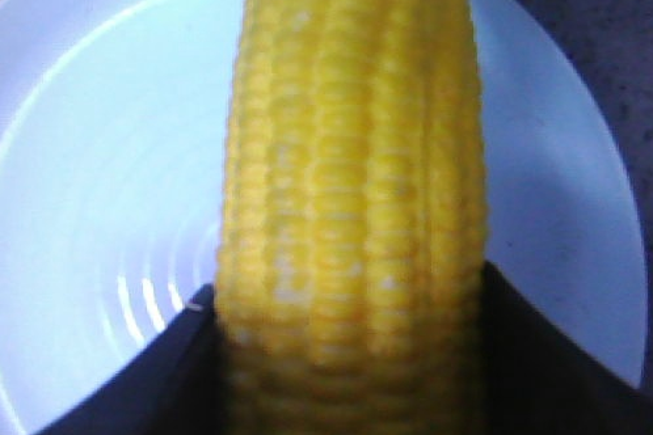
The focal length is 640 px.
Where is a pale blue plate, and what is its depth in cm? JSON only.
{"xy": [72, 153], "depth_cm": 17.8}
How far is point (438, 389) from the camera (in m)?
0.078
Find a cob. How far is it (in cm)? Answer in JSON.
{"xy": [354, 181], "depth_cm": 9.1}
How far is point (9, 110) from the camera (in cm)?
17.4
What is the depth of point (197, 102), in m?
0.175
